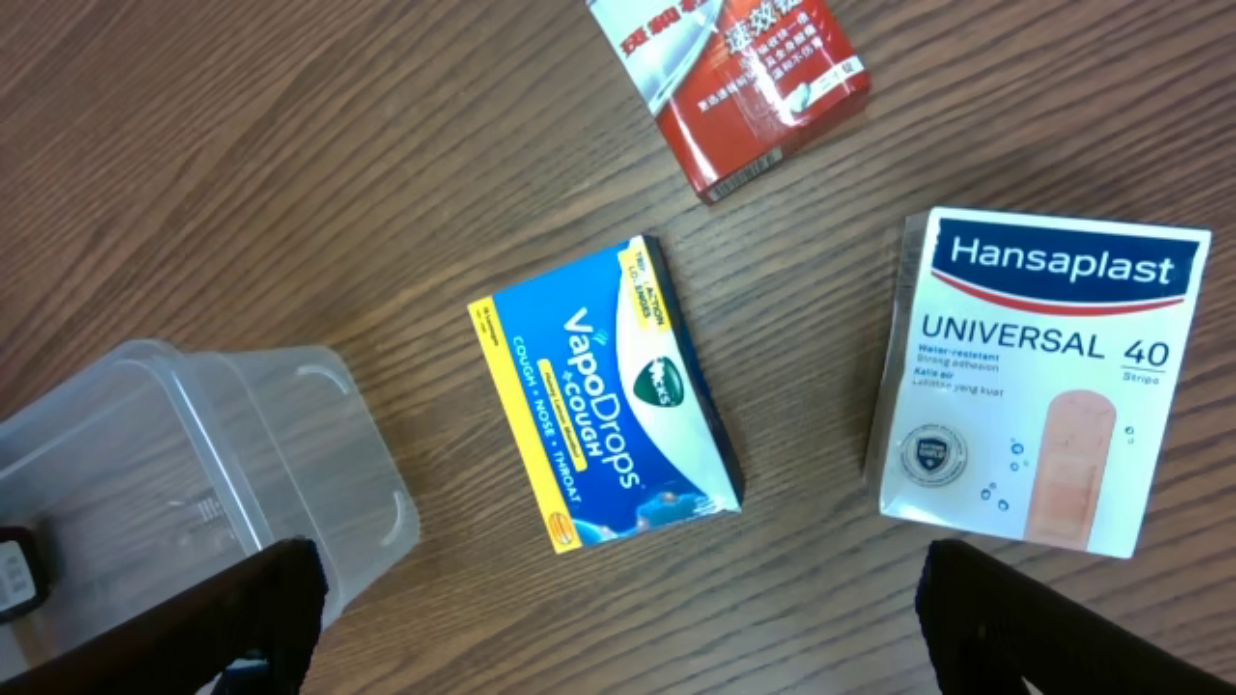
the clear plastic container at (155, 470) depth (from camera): 352mm
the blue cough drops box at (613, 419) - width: 81mm
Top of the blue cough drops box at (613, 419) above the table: 30mm
